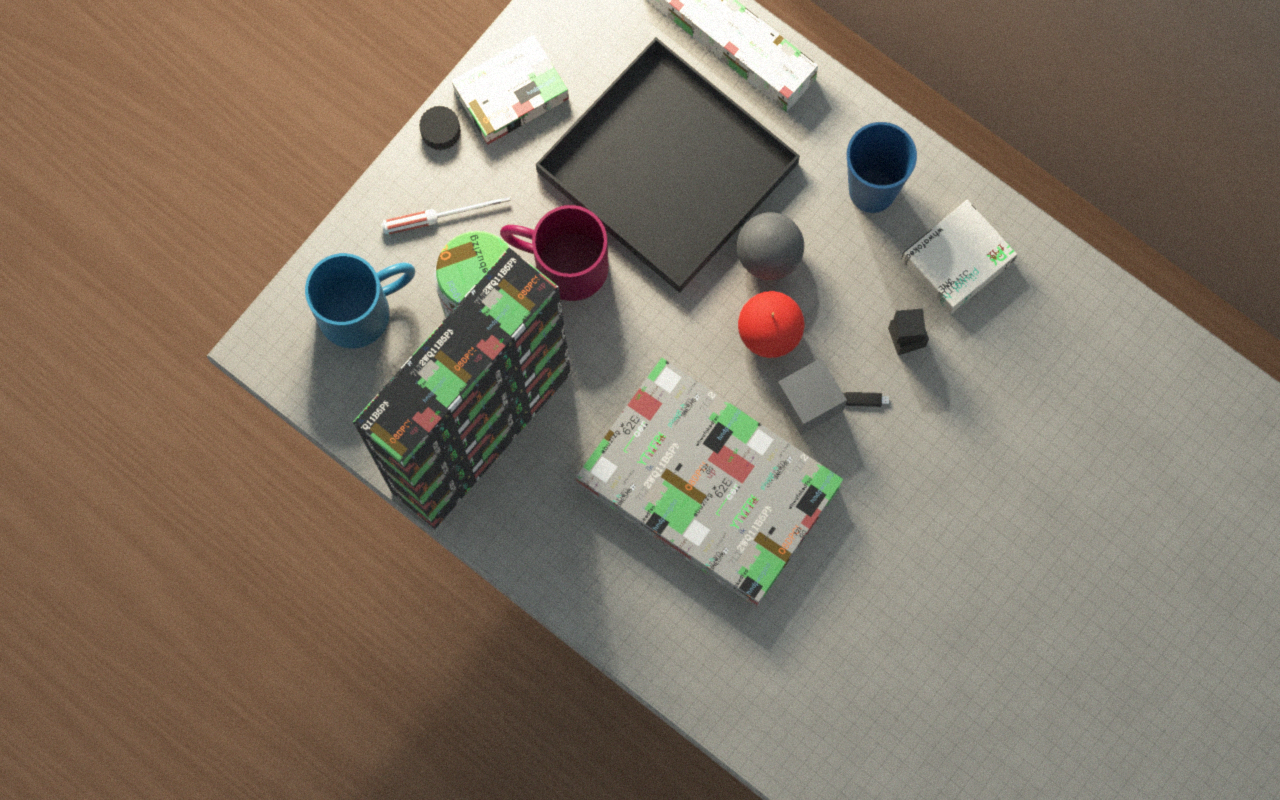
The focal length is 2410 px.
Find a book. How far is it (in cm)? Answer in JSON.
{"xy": [709, 481], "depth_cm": 232.4}
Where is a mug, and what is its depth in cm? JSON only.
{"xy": [566, 249], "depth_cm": 241.0}
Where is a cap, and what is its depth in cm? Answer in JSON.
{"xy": [439, 127], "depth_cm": 242.5}
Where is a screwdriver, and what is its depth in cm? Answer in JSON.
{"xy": [428, 217], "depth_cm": 240.8}
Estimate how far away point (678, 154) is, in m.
2.434
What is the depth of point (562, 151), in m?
2.436
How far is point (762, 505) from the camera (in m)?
2.318
